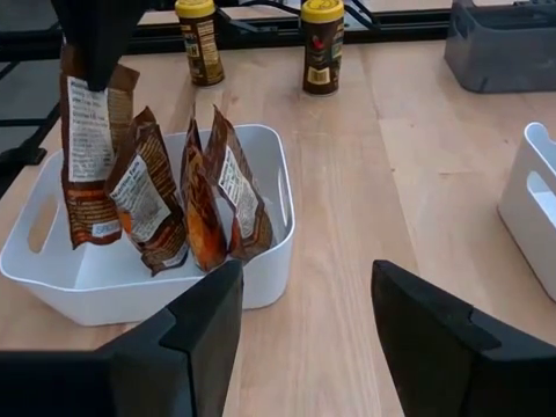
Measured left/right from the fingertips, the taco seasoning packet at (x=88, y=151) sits 127 mm left.
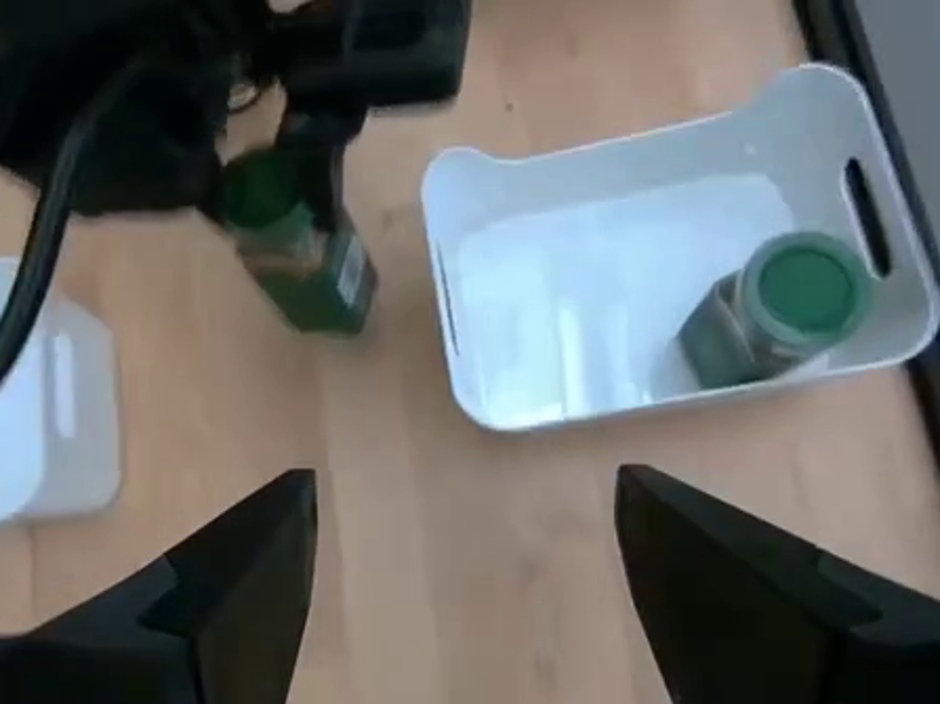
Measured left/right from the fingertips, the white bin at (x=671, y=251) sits 135 mm right.
